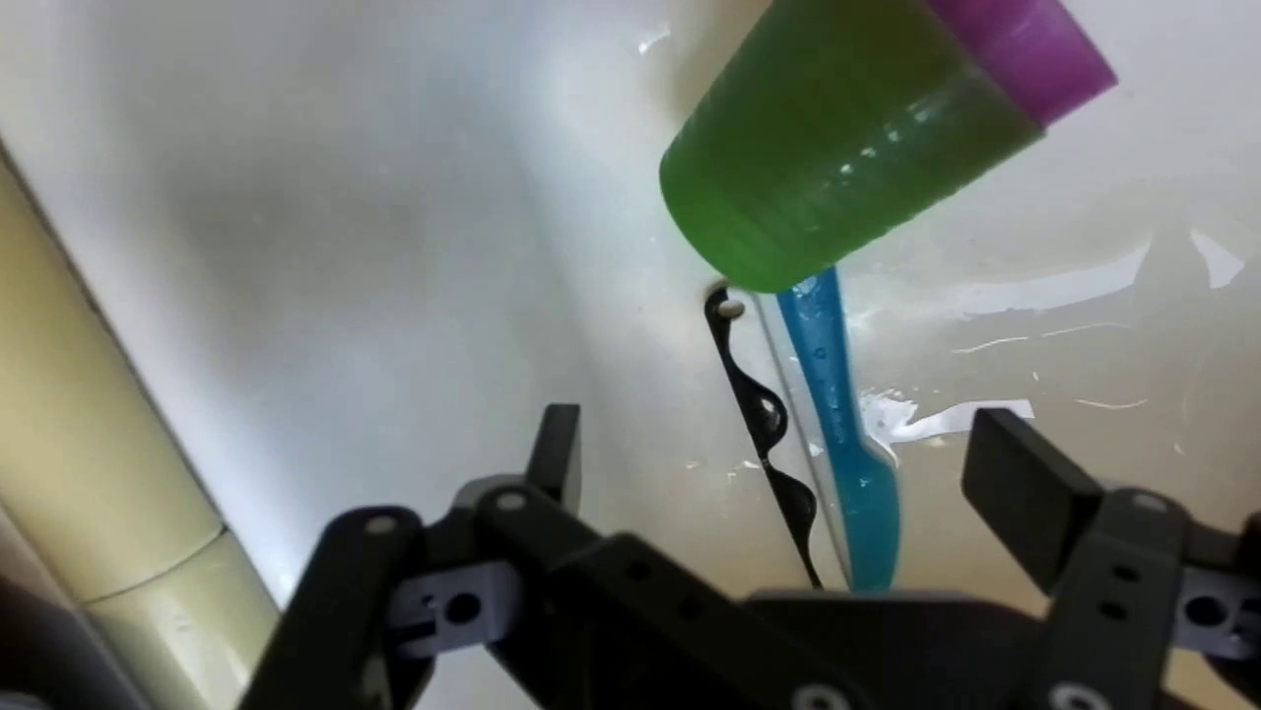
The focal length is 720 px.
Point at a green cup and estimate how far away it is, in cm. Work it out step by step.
Location: (851, 119)
Endpoints: (674, 218), (954, 38)
Apparent size = √((954 - 674)² + (218 - 38)²) = 333 px
Physical size ≈ 8.3 cm
Distance from the camera = focal length · physical size / apparent size = 720 · 8.3 / 333 = 17.9 cm
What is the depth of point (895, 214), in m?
0.181
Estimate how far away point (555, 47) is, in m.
0.234
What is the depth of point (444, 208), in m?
0.266
